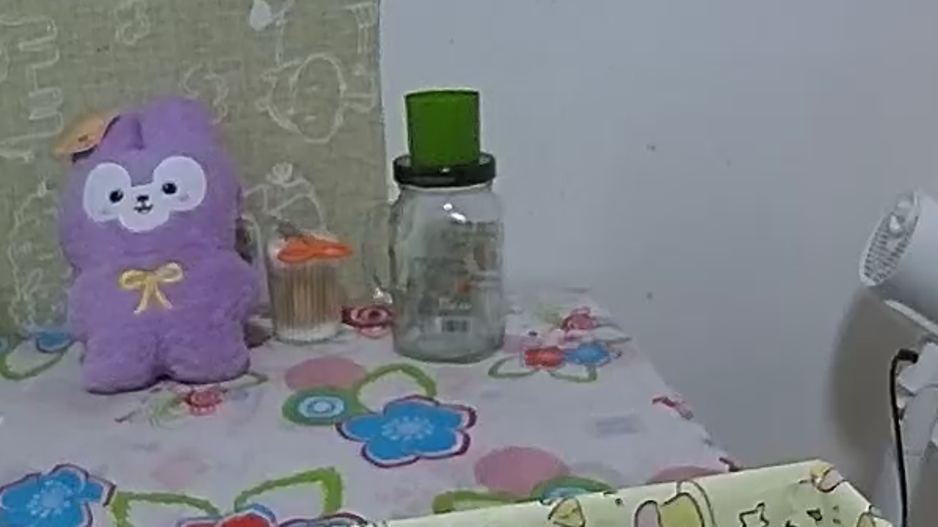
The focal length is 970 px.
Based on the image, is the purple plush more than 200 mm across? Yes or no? No.
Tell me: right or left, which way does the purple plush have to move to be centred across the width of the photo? Right.
